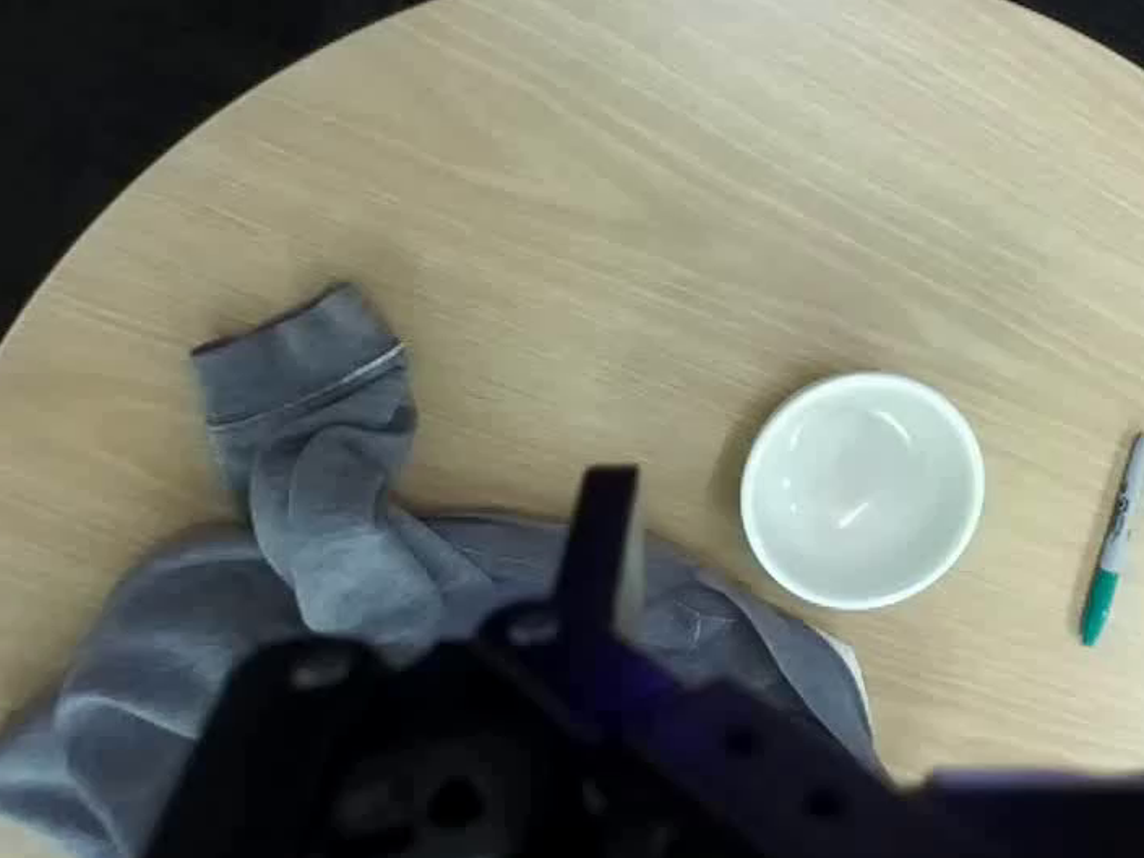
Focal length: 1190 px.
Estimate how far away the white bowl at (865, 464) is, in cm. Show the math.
True span ≈ 12.7 cm
Edge pixels: (742, 491), (982, 491)
Span in pixels = 982 − 742 = 240 px
Distance = focal length × true span / span in pixels = 1190 × 12.7 / 240 = 63.0 cm
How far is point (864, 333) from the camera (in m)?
0.66
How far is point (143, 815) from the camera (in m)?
0.60
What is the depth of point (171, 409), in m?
0.62
